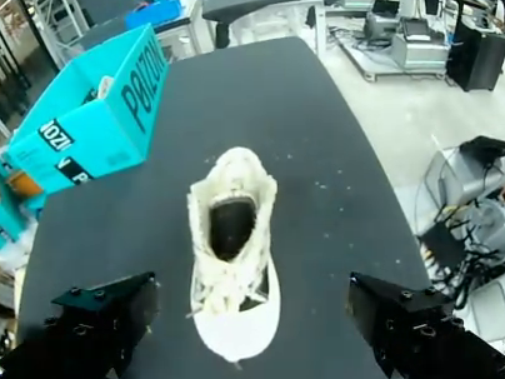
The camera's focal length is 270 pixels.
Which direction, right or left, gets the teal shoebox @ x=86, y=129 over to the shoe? right
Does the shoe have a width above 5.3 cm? yes
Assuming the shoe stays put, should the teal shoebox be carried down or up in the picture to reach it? down
